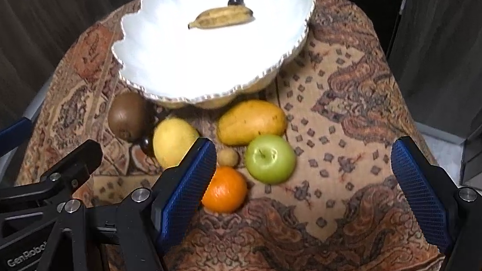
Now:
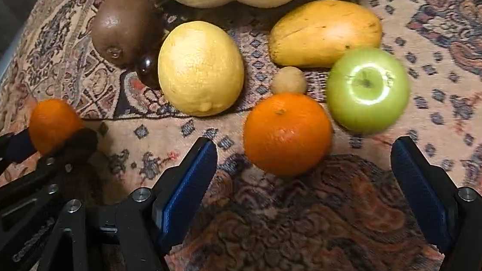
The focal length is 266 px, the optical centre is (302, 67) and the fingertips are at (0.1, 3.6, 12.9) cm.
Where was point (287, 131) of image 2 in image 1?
[218, 187]
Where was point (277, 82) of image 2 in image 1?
[220, 155]
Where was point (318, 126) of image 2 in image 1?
[238, 181]
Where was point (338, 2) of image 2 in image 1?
[255, 103]
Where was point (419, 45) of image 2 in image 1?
[319, 122]
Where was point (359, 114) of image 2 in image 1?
[260, 174]
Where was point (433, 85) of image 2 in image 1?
[325, 150]
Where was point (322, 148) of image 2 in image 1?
[241, 193]
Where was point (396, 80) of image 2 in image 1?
[280, 154]
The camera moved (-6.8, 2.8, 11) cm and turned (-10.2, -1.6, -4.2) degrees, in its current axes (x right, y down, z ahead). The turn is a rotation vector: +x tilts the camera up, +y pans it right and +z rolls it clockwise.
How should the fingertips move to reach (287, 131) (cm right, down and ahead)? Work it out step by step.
Match in image 1: (218, 187)
Lens distortion: too large to triangulate
Depth ~ 12.7 cm
Right of the camera = (x - centre x) * depth / focal length = (287 - 302) * 12.7 / 266 = -0.7 cm
Down from the camera = (y - centre y) * depth / focal length = (131 - 67) * 12.7 / 266 = 3.1 cm
From the fingertips = (right, down, depth) - fingertips = (-0.7, 3.1, 12.7) - (0.1, 3.6, 12.9) = (-0.8, -0.5, -0.2) cm
Would the fingertips close on that exact spot? yes
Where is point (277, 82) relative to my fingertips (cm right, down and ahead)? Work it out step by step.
Match in image 1: (220, 155)
Lens distortion: too large to triangulate
Depth ~ 16.3 cm
Right of the camera = (x - centre x) * depth / focal length = (277 - 302) * 16.3 / 266 = -1.5 cm
Down from the camera = (y - centre y) * depth / focal length = (82 - 67) * 16.3 / 266 = 0.9 cm
From the fingertips = (right, down, depth) - fingertips = (-1.5, 0.9, 16.3) - (0.1, 3.6, 12.9) = (-1.6, -2.7, 3.4) cm
Would the fingertips close on that exact spot? no
